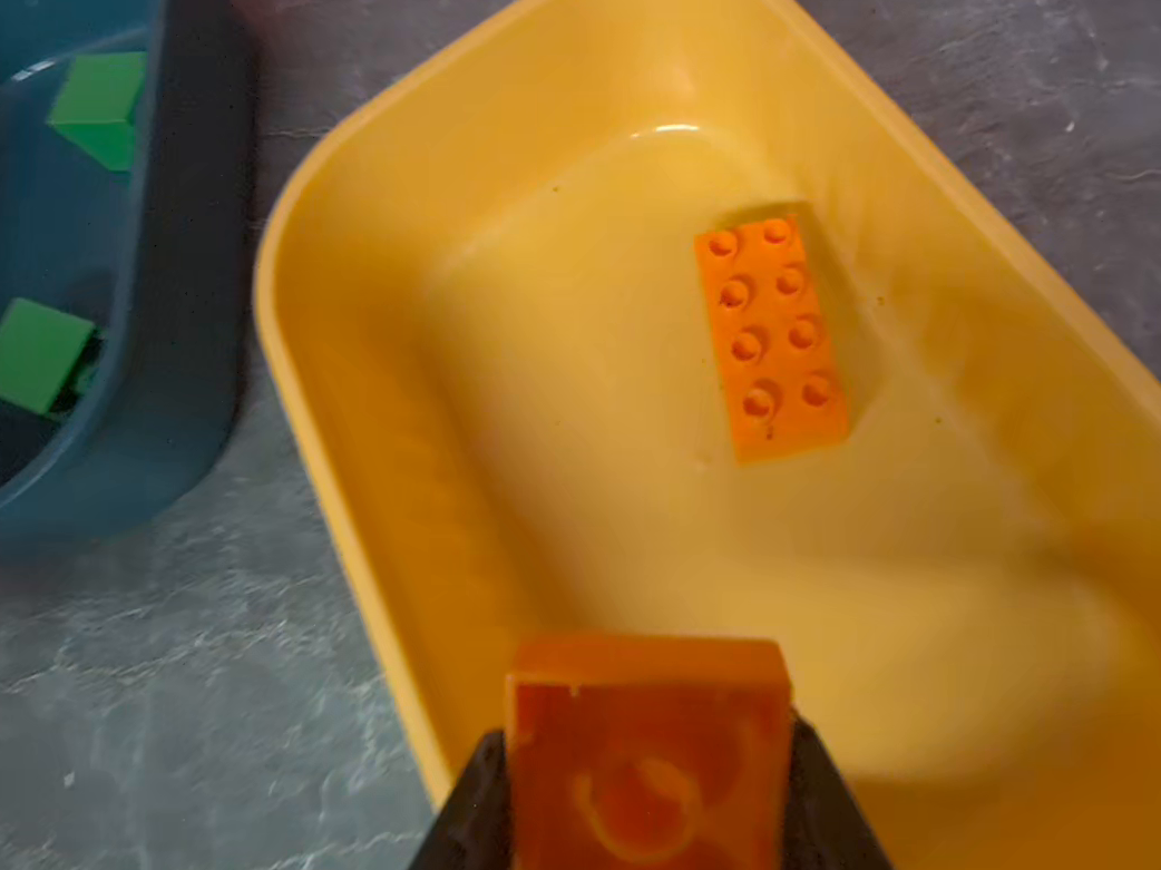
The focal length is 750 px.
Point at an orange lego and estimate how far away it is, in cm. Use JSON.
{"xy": [781, 379], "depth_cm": 20.9}
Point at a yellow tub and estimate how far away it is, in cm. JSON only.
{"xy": [1026, 583], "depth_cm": 19.6}
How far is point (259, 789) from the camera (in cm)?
22.5
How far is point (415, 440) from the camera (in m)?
0.22
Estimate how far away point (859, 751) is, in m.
0.19
